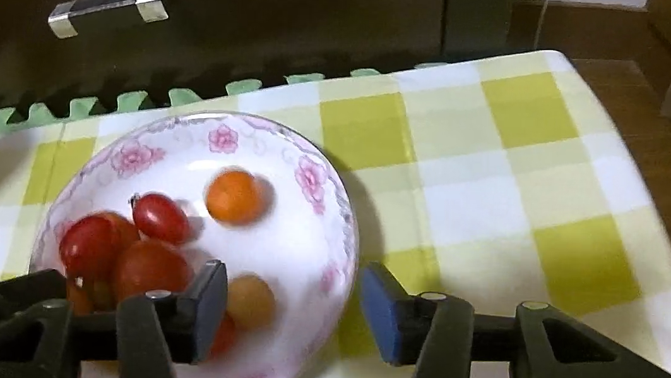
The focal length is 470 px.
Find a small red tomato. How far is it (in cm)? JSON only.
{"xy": [160, 219], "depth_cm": 25.2}
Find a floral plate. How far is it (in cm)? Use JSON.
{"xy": [304, 244], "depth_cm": 24.9}
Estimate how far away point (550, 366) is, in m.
0.06
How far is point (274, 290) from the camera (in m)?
0.24
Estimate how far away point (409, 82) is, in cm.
31.6
